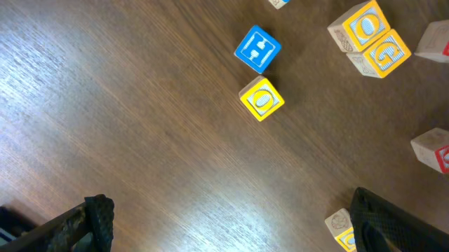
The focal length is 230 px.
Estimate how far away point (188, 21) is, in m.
0.220
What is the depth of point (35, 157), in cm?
26.5
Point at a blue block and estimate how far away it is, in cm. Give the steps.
Pixel: (259, 47)
Edges: (247, 63), (268, 35)
Size in pixels = √((268 − 247)² + (63 − 35)²) = 35 px
Physical size ≈ 3.0 cm
Distance = focal length × physical size ÷ size in pixels = 230 × 3.0 ÷ 35 = 19.7 cm
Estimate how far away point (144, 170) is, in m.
0.268
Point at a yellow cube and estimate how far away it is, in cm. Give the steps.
Pixel: (261, 98)
Edges: (247, 108), (274, 87)
Size in pixels = √((274 − 247)² + (108 − 87)²) = 34 px
Physical size ≈ 3.0 cm
Distance = focal length × physical size ÷ size in pixels = 230 × 3.0 ÷ 34 = 20.3 cm
